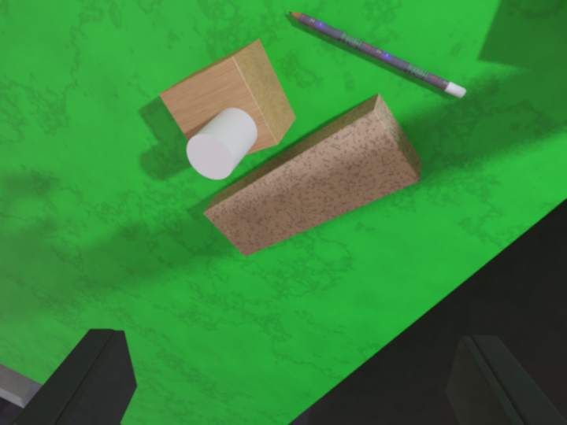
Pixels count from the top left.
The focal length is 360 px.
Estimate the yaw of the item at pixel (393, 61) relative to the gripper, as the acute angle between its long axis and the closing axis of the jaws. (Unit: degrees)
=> 20
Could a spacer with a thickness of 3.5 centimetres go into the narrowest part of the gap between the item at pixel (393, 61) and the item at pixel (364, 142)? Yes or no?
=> No
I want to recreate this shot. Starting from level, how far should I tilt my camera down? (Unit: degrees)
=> 48
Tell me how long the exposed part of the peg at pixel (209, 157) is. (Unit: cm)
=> 4.7
